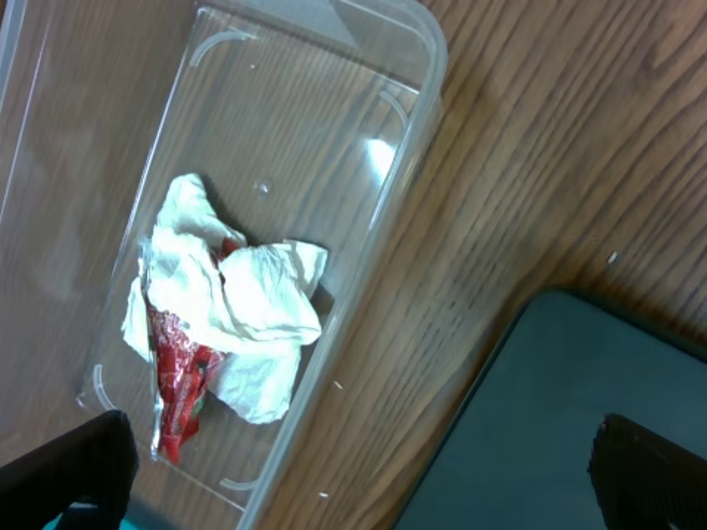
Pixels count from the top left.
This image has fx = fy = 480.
Input: Pixel 224,37 — depth?
Options: 28.3 cm | 58.0 cm
Output: 28.3 cm
Input: how far away is the napkin at 240,301 from the camera in this shot
Options: 42.1 cm | 26.3 cm | 16.5 cm | 67.3 cm
Output: 26.3 cm
Input: Camera distance of pixel 441,387?
Options: 27.6 cm | 7.1 cm | 11.2 cm | 17.6 cm
Output: 27.6 cm
Input: Find the depth of the red wrapper at 174,386.
Options: 28.2 cm | 54.5 cm | 105.2 cm
Output: 28.2 cm
Input: Pixel 140,343 is how far from the camera?
Options: 31.2 cm | 68.5 cm
Output: 31.2 cm
Input: Pixel 133,415: how much farther than pixel 505,364?
Options: 16.0 cm | 8.3 cm
Output: 8.3 cm
